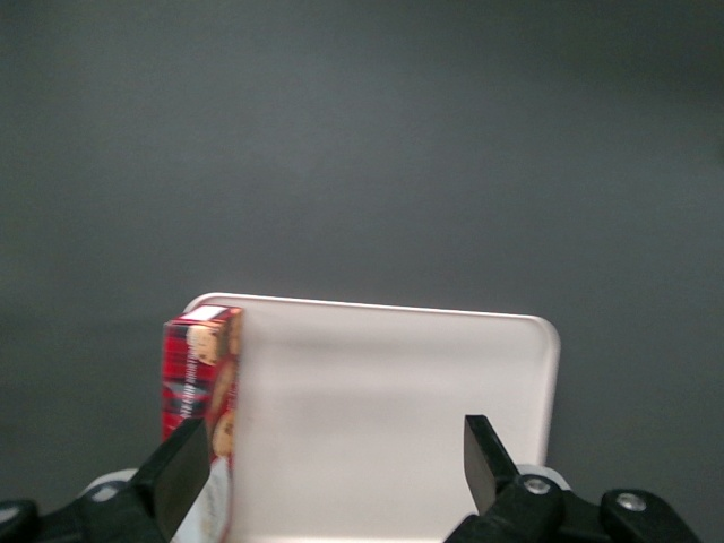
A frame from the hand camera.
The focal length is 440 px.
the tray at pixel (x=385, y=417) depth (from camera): 43.0cm
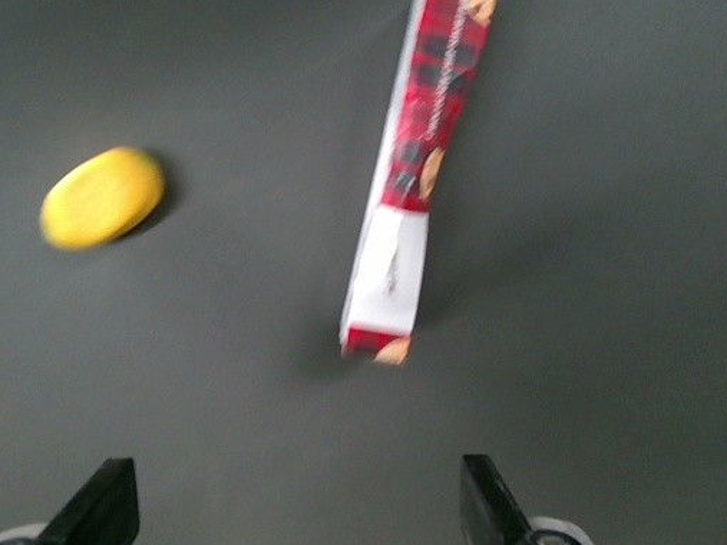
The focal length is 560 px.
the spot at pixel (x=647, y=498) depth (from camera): 44.4cm
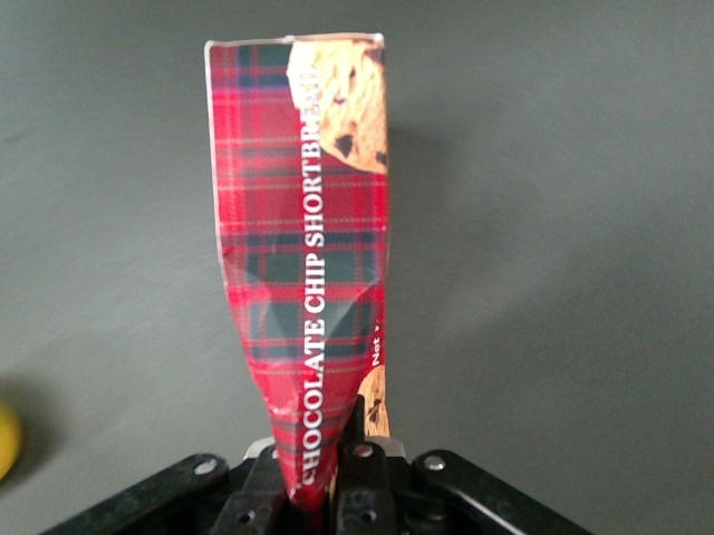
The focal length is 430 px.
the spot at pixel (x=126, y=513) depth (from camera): 9.2cm
